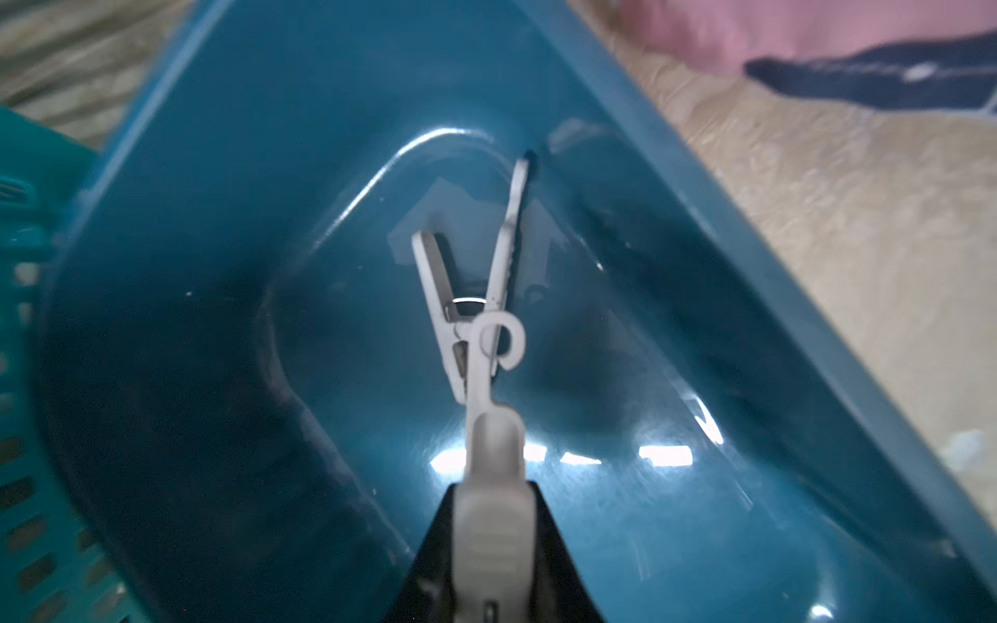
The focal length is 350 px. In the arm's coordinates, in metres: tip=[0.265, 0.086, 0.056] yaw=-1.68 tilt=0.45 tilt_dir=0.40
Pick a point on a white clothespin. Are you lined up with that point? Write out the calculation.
White clothespin: pixel (492, 432)
Where the gripper would land: (495, 508)
Offset right in the image ≈ 0.001 m
Offset up in the image ≈ 0.024 m
Image right, in the arm's axes = (cos(yaw), sin(yaw)) = (cos(-1.68), sin(-1.68)) = (-0.109, -0.994)
Image up, in the arm's axes = (-sin(yaw), cos(yaw)) = (0.994, -0.109)
Move = offset right × image right + offset up × image up = 0.001 × (-0.109, -0.994) + 0.024 × (0.994, -0.109) = (0.024, -0.004) m
Goal = tip + move = (0.265, 0.086) + (0.024, -0.004) = (0.289, 0.082) m
Distance to move = √(0.024² + (-0.004)²) = 0.024 m
Lined up (within 0.02 m)? 0.024 ≥ 0.02, so no
